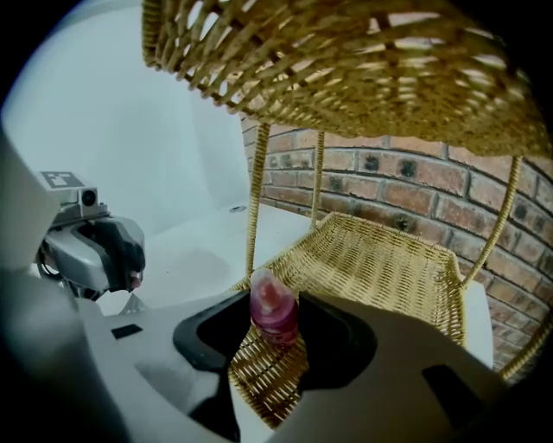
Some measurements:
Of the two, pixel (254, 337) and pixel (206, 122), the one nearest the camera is pixel (254, 337).
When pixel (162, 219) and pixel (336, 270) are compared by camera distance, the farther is pixel (162, 219).
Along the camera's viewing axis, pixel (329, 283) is 15.3 cm out.
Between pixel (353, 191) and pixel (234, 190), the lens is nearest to pixel (353, 191).
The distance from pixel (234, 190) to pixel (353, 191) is 48.6 cm.
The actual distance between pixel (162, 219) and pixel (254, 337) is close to 54.7 cm.
